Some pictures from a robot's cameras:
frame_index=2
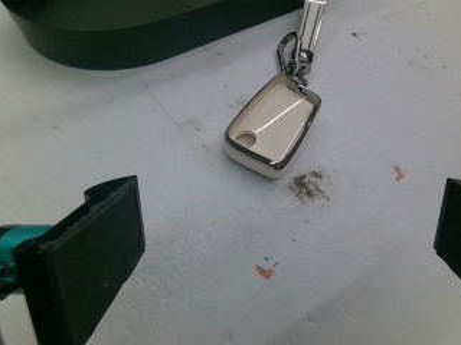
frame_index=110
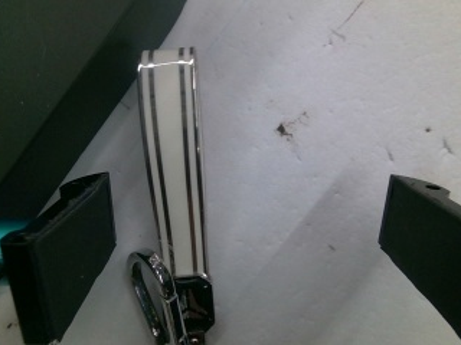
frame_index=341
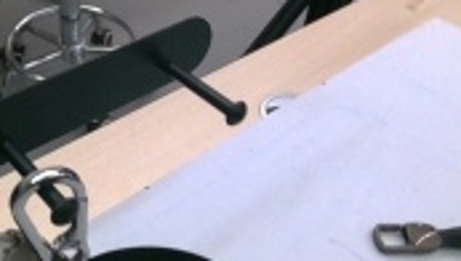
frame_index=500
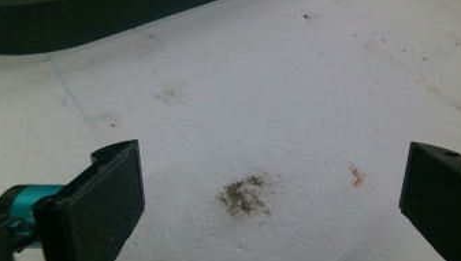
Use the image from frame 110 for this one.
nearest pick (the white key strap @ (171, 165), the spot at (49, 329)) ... spot at (49, 329)
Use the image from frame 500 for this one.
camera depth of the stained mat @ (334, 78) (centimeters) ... 19
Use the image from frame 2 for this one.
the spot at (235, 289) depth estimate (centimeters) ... 14
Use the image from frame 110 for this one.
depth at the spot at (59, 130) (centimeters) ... 9
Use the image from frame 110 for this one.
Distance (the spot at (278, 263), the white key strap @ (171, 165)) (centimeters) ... 5
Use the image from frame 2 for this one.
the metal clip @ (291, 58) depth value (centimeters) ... 23
